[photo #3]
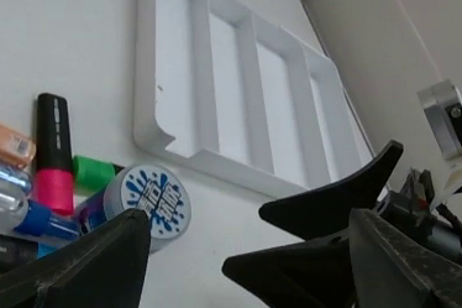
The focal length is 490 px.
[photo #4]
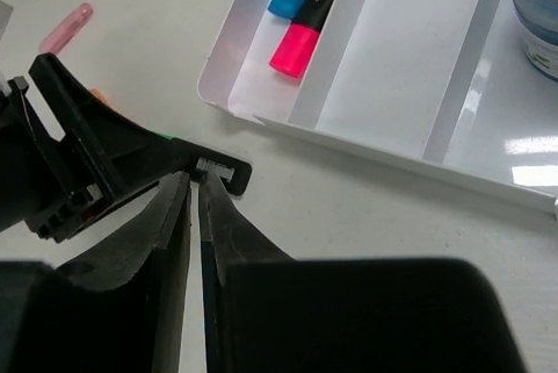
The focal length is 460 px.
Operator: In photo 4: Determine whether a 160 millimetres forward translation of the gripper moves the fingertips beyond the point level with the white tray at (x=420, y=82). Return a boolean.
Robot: true
